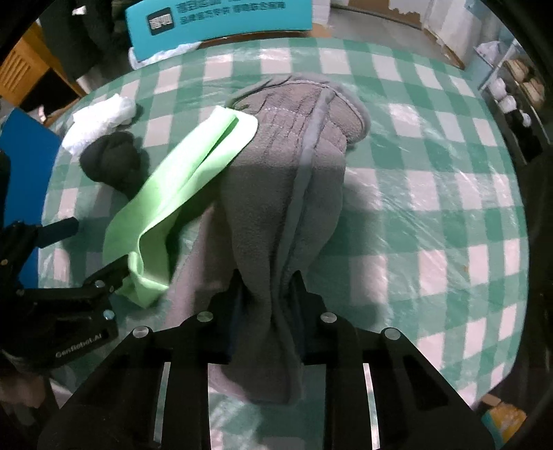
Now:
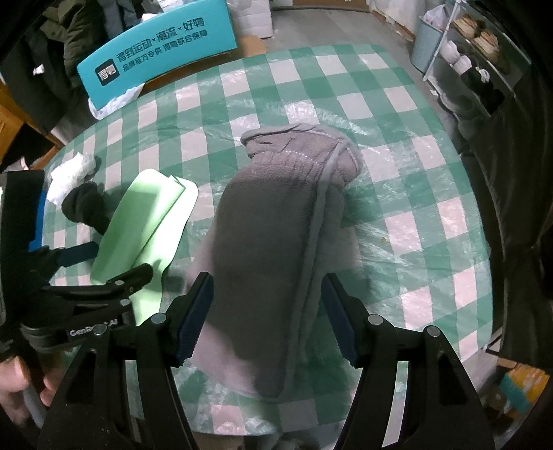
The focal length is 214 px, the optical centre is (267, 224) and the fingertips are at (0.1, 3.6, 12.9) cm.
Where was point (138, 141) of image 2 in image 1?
[200, 95]
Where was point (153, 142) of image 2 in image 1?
[222, 100]
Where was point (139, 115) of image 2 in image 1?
[205, 65]
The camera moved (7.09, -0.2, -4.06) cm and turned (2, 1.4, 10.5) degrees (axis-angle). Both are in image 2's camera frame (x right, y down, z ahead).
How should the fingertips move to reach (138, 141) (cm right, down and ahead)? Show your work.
Match in image 1: (200, 95)
Lens distortion: too large to triangulate
Depth ≈ 21.8 cm
Right of the camera ≈ -16.3 cm
Down from the camera ≈ -10.4 cm
Offset = (right, down, depth) - fingertips = (-16.3, -10.4, 21.8) - (0.1, 3.6, 12.9) = (-16.4, -14.0, 8.9) cm
Is that point where the fingertips would close? no
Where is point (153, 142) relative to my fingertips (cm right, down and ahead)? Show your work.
Match in image 1: (222, 100)
Lens distortion: too large to triangulate
Depth ≈ 21.6 cm
Right of the camera ≈ -13.7 cm
Down from the camera ≈ -9.8 cm
Offset = (right, down, depth) - fingertips = (-13.7, -9.8, 21.6) - (0.1, 3.6, 12.9) = (-13.8, -13.4, 8.7) cm
Is that point where the fingertips would close? no
